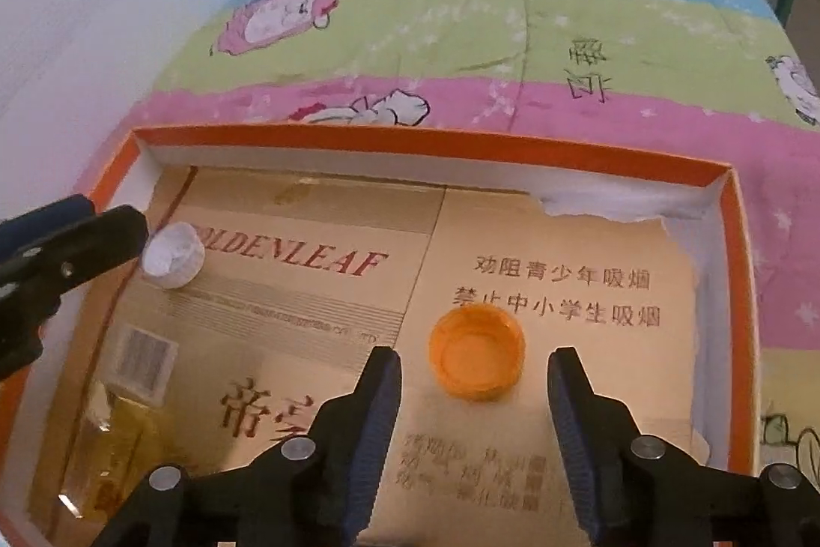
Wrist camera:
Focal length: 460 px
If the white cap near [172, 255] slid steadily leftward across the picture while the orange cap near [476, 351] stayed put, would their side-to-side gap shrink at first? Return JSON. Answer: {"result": "no"}
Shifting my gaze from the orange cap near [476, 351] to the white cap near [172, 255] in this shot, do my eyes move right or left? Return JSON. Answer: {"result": "left"}
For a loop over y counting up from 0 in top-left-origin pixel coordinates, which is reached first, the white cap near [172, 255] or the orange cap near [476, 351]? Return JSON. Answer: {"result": "the white cap"}
